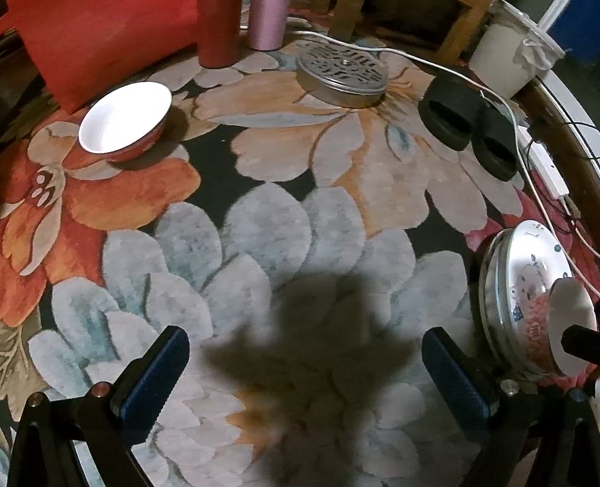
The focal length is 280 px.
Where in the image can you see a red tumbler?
[219, 6]

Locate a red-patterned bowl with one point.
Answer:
(557, 329)

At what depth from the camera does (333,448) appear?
0.188m

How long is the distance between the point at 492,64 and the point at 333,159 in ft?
2.006

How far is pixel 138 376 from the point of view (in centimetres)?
7.2

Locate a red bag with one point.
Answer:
(100,15)

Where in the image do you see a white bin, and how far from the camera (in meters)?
[512, 58], 0.424 meters

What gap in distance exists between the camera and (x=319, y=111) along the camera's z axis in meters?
0.336

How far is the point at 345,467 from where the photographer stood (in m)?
0.181

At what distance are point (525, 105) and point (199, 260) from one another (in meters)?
0.917

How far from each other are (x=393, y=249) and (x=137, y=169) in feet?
0.930

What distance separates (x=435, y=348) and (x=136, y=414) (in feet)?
0.354

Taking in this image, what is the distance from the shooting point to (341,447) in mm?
189

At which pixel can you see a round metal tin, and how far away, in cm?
(341, 77), 32.3 cm

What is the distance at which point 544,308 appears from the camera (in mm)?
191

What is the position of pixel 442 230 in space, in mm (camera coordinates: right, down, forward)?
(166, -16, 297)

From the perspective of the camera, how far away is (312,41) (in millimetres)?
419

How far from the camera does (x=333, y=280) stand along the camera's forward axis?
25.0cm

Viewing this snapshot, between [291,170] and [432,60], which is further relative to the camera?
[432,60]

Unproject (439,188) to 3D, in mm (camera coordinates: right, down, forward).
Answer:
(177, -71, 323)

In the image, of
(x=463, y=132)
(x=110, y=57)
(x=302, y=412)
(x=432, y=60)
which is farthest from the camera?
(x=432, y=60)
